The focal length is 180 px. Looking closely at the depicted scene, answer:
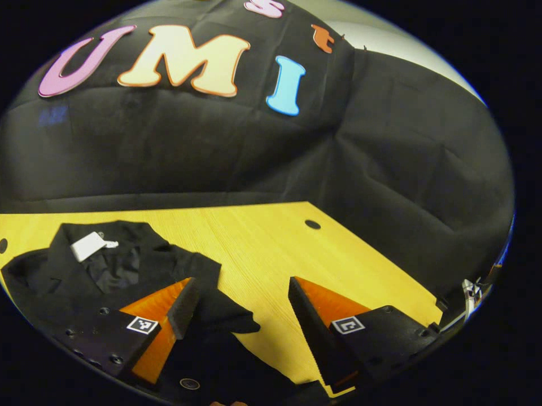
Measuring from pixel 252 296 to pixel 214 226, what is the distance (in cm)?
22.4

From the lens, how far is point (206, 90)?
35.3 cm

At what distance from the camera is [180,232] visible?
0.348m

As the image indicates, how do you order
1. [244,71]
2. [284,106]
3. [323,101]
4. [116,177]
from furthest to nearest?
[323,101]
[284,106]
[244,71]
[116,177]

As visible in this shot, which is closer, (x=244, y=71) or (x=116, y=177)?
(x=116, y=177)

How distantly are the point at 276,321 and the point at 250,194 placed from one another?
463mm

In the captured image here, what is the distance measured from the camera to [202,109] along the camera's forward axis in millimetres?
374

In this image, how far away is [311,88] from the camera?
1.860 feet

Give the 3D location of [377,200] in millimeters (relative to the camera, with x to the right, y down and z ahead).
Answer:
(561, -16, 820)

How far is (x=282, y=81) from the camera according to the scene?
0.476 metres

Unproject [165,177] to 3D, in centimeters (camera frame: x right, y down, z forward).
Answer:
(-26.7, -7.4, 39.3)

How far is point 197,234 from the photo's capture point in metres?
0.362

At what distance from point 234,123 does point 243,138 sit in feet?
0.203

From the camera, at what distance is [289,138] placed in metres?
0.606

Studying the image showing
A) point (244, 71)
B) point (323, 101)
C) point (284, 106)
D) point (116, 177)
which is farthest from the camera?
point (323, 101)

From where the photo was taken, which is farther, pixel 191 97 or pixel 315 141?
pixel 315 141

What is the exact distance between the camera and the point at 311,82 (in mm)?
554

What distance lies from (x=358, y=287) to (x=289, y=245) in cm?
22.5

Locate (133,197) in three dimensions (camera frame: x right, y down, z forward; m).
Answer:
(-0.343, -0.018, 0.353)

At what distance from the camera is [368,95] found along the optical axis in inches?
27.15

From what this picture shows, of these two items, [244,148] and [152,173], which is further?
[244,148]

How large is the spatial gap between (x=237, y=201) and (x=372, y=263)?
1.658ft

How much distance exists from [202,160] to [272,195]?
0.315m
